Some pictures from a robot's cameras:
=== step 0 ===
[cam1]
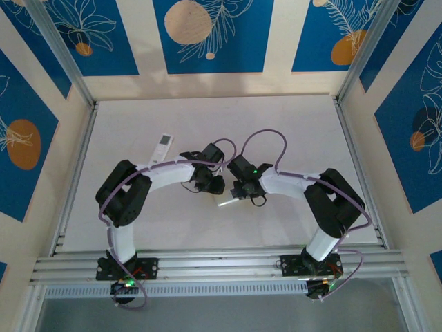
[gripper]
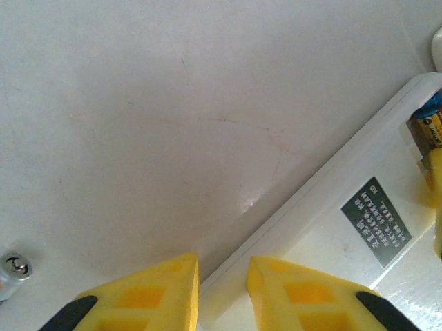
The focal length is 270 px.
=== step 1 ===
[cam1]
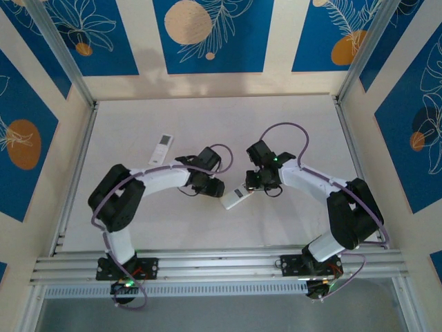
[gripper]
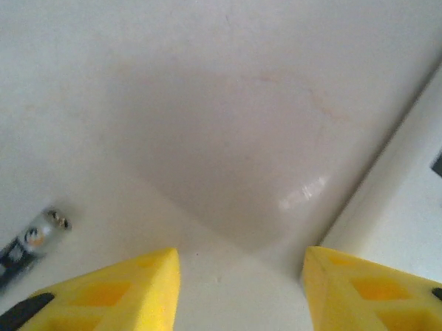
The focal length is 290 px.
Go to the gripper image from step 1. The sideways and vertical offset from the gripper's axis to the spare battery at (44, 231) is 6 centimeters to the left and 2 centimeters up.
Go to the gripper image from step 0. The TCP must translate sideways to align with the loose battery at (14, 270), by 6 centimeters to the left.
